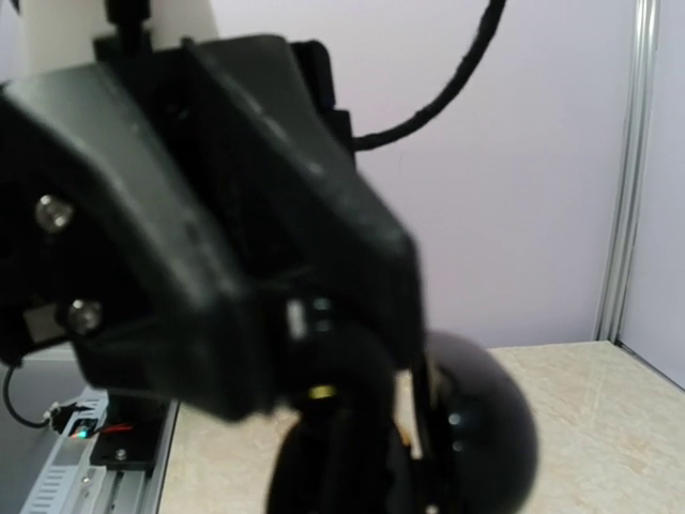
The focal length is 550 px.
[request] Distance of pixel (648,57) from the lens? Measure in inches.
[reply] Somewhere near 31.8 in.
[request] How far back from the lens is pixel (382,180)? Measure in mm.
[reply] Estimated at 814 mm.
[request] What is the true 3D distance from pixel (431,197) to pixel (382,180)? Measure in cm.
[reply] roughly 8.4 cm
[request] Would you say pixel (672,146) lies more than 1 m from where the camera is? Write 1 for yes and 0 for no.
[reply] 0
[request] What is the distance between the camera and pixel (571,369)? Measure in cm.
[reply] I'd say 78.7 cm.
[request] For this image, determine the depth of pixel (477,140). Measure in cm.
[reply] It's roughly 82.1 cm from the lens.
